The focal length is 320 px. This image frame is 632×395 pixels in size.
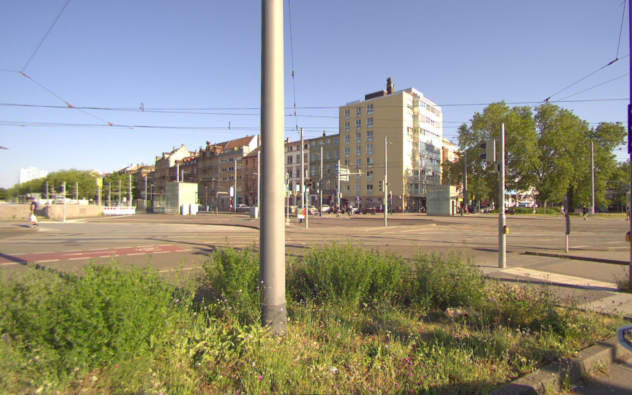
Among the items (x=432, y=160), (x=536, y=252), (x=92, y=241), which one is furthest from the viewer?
(x=432, y=160)

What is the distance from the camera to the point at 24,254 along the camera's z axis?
30.4 ft

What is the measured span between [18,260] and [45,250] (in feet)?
6.27

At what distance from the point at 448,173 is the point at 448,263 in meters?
57.4

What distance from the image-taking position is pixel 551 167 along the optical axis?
190ft

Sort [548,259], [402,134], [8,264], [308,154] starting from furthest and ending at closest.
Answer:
1. [308,154]
2. [402,134]
3. [548,259]
4. [8,264]

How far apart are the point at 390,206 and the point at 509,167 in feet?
89.1

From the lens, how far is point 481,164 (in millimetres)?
62412

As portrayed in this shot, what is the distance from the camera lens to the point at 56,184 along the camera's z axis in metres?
29.4

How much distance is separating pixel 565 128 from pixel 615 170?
11.7 meters

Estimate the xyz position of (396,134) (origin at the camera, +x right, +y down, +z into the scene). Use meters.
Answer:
(15.33, -12.37, 63.58)

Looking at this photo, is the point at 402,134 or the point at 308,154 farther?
the point at 308,154

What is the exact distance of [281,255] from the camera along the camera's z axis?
957 cm

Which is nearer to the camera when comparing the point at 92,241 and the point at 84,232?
the point at 92,241

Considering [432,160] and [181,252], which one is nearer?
[181,252]

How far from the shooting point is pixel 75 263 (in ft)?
26.1

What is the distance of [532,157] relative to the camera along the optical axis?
56.3 metres

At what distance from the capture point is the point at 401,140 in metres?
63.1

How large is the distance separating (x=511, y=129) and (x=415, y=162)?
58.6 feet

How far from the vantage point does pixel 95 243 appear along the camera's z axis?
11.8 metres

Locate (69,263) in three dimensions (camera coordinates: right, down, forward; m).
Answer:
(-6.09, 1.51, 7.93)

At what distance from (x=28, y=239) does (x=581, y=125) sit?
84.0 m

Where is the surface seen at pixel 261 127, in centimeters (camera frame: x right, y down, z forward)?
(-61, -76, 350)
